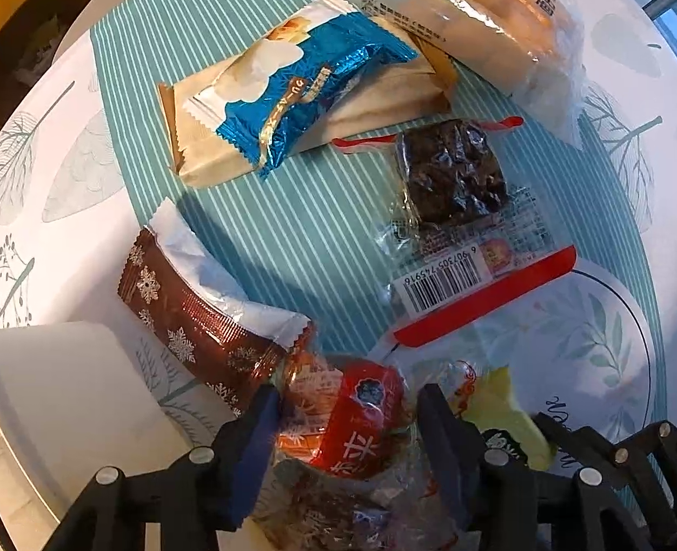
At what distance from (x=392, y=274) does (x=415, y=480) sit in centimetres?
8.7

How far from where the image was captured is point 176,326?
0.12 meters

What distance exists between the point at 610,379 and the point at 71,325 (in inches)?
10.54

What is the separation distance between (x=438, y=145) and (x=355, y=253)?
54 millimetres

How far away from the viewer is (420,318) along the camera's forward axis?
0.13 meters

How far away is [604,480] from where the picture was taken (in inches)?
1.99

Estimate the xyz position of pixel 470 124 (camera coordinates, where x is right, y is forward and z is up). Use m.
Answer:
(0.051, 0.115, 0.060)

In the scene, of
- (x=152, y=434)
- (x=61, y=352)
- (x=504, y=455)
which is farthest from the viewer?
(x=152, y=434)

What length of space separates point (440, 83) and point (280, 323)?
0.387 feet

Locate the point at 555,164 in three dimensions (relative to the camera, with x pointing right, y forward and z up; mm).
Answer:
(104, 130, 56)

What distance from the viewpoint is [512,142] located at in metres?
0.13

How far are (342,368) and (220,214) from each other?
0.08 metres

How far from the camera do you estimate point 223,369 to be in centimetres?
12.4

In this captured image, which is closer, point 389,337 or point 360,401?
point 360,401

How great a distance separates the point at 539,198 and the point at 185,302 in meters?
0.16

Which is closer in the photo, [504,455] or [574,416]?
[504,455]

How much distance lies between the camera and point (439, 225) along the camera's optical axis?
4.76 inches

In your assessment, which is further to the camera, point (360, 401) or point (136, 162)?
point (136, 162)

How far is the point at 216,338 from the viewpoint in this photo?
12.0 centimetres

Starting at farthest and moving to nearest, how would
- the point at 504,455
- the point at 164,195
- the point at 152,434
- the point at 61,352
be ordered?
the point at 164,195
the point at 152,434
the point at 61,352
the point at 504,455

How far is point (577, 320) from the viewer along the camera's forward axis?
0.13 meters

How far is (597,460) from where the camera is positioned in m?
0.10

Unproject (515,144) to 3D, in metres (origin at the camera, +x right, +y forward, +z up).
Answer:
(0.081, 0.131, 0.063)
